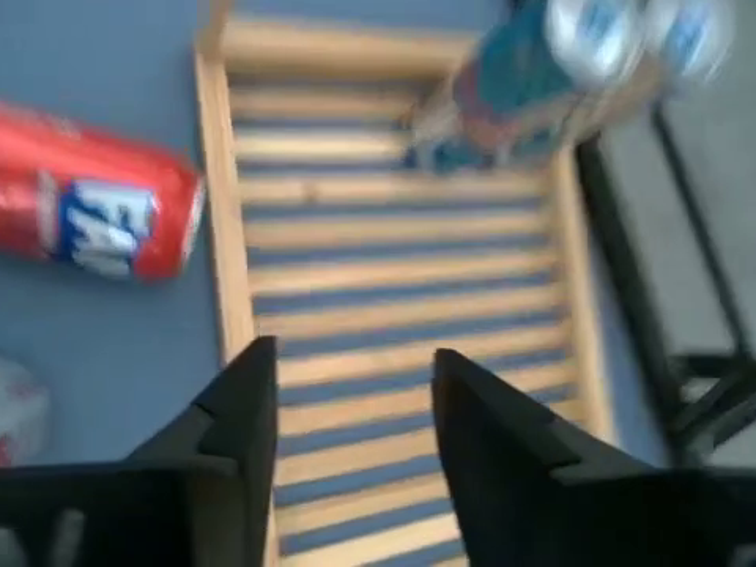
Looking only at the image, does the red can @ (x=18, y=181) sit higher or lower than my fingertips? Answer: The red can @ (x=18, y=181) is higher in the image.
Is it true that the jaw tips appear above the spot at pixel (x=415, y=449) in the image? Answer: Yes.
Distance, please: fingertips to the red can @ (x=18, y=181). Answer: Distance is 18.2 cm.
